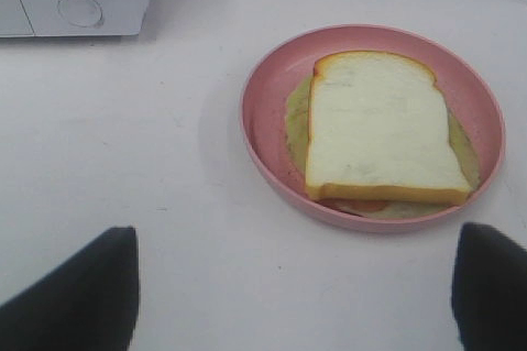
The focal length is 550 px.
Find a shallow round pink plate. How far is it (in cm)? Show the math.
Position in the image: (471, 101)
Edges: (243, 128), (503, 128)
Span in pixels = 503 - 243 = 260 px
Actual span ≈ 20.5 cm
Depth = focal length · actual span / span in pixels = 550 · 20.5 / 260 = 43.4 cm
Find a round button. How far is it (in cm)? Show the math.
Position in the image: (80, 10)
Edges: (58, 10), (101, 10)
Span in pixels = 101 - 58 = 43 px
Actual span ≈ 3.6 cm
Depth = focal length · actual span / span in pixels = 550 · 3.6 / 43 = 46.0 cm
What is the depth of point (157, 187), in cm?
42.0
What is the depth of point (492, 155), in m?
0.425
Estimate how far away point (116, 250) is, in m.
0.103
